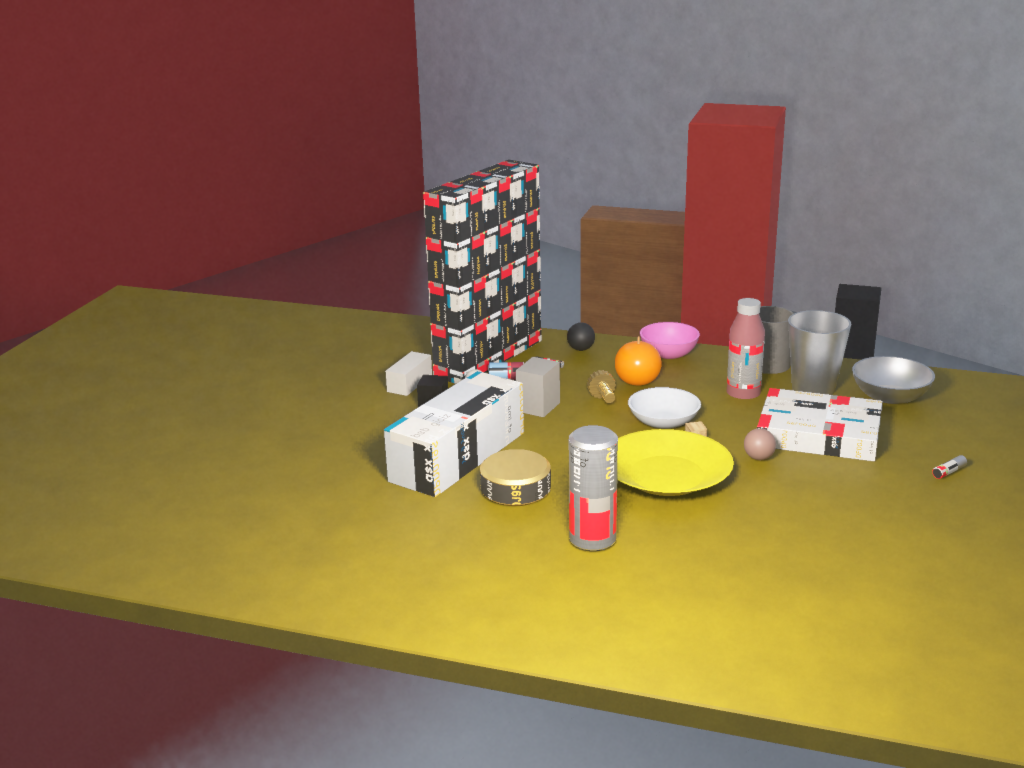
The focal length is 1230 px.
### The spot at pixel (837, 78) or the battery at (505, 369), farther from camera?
the spot at pixel (837, 78)

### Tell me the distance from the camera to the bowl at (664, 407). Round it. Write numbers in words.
five feet

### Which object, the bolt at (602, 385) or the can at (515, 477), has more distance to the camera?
the bolt

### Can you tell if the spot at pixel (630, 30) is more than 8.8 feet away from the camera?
yes

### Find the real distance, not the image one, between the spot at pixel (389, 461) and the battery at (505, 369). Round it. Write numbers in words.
one foot

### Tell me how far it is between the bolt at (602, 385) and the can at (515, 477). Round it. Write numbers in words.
one foot

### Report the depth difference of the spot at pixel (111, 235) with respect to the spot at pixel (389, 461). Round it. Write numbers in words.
ten feet

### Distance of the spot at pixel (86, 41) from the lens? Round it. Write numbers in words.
fourteen feet

